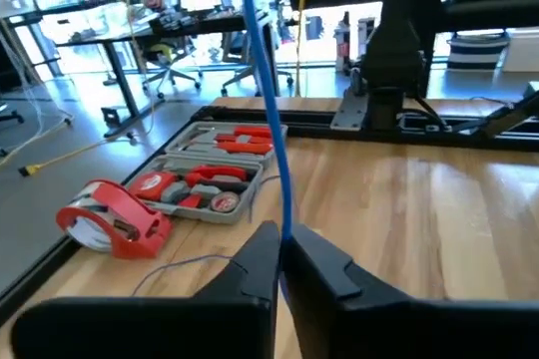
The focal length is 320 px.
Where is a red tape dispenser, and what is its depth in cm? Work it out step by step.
Position in the image: (108, 220)
Endpoints: (75, 197), (157, 253)
Span in the image = √((157 - 75)² + (253 - 197)²) = 99 px
Physical span ≈ 12.2 cm
Depth = focal length · physical span / span in the image = 320 · 12.2 / 99 = 39.4 cm
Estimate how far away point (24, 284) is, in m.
0.389
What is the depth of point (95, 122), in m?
3.255
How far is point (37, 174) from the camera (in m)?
2.508
